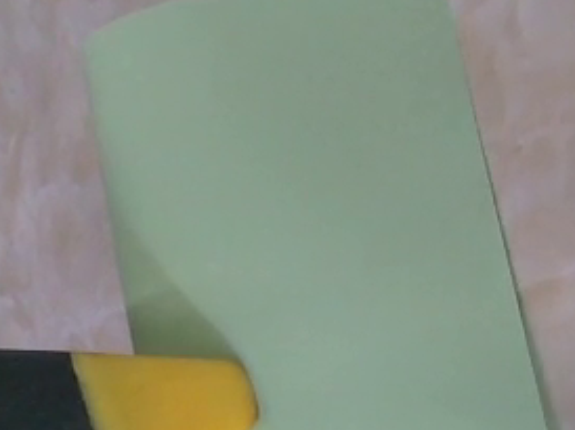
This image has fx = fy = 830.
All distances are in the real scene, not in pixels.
what is distance between the spot at (422, 114) and the spot at (561, 403)
Reply in plain English. Around 2.8 in, point to point.
Compute the depth of the spot at (101, 11) in camera coordinates. Reply in plain English. That's 12.8 in.
I'd like the distance from the camera to the spot at (494, 292). Reply in plain English. Maybe 7.0 in.
Distance from the spot at (456, 361) to the spot at (328, 317)? Reply in plain English. Close to 1.2 in.
From this vantage point, how far off is the spot at (456, 361)? Reply in plain English. Roughly 6.9 in from the viewpoint.
So how far is the spot at (378, 196) from the spot at (494, 292)? Reply in plain English. My estimate is 1.3 in.
Work out how far the spot at (561, 403) is from the camera's viewpoint. Reply in plain English. I'd estimate 6.8 in.
Give me the depth of the spot at (328, 317). Reply in plain English. Roughly 7.4 in.
